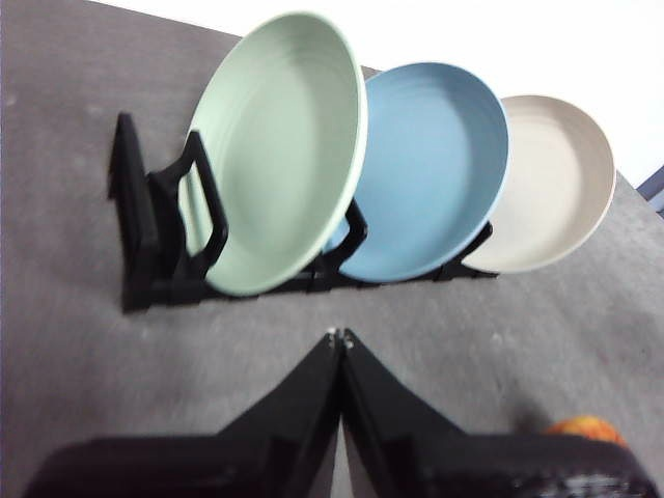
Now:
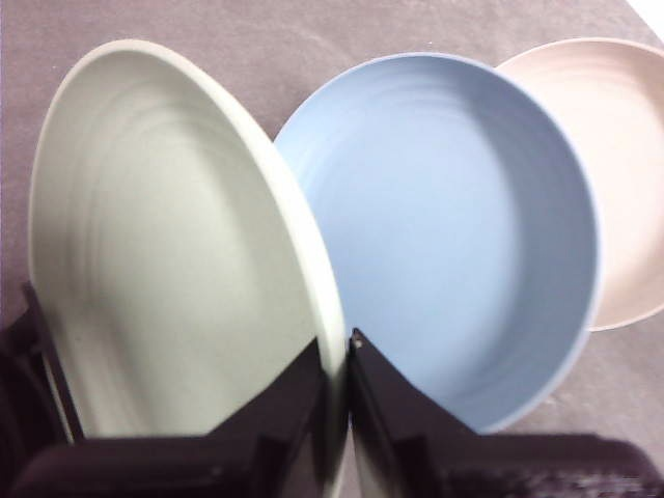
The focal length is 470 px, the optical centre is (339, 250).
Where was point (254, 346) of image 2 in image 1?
[326, 145]
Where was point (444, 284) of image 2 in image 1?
[424, 194]
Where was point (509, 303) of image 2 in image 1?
[461, 193]
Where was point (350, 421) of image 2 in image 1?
on the gripper
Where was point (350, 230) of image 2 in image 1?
[368, 173]
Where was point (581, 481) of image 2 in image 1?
on the gripper
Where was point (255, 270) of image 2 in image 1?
[333, 107]
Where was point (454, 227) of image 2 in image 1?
[433, 161]
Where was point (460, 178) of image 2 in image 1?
[438, 135]
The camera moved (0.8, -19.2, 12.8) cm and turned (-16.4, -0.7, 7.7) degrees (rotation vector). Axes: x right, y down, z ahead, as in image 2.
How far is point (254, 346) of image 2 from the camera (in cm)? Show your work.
In image 1: (326, 145)
Lens distortion: small
Without the rotation = (326, 145) rotated by (16.4, 0.7, -7.7) degrees = (305, -7)
Shift in y = -7 - 346 = -353 px
Pixels from centre = -7 - 250 = -257 px
Depth = (focal length * move down - pixels from centre * move ahead) / shift = (470 * (-19.2) - (-257) * 12.8) / (-353) = (-9024 - (-3289.6)) / (-353) = -5734.4 / (-353) = 16.2 cm
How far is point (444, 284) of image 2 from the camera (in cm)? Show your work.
In image 1: (424, 194)
Lens distortion: small
Without the rotation = (424, 194) rotated by (16.4, 0.7, -7.7) degrees = (419, 36)
Shift in y = 36 - 284 = -248 px
Pixels from centre = 36 - 250 = -214 px
Depth = (focal length * move down - pixels from centre * move ahead) / shift = (470 * (-19.2) - (-214) * 12.8) / (-248) = (-9024 - (-2739.2)) / (-248) = -6284.8 / (-248) = 25.3 cm
